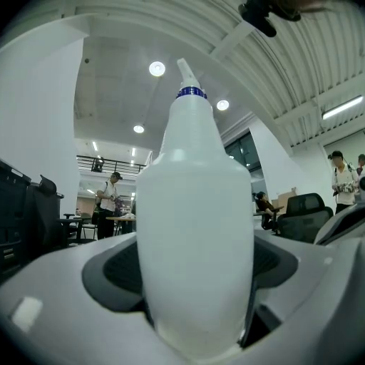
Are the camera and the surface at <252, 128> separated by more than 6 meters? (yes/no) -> no
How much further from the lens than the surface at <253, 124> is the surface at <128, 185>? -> ~1.56 meters
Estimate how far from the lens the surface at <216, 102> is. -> ~3.81 meters
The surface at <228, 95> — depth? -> ~3.46 meters
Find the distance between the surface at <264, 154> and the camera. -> ~3.36 meters
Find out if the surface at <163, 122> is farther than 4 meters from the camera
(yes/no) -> yes
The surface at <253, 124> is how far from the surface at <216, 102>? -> ~1.91 meters
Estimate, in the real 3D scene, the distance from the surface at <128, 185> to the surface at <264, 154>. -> ~6.31 meters
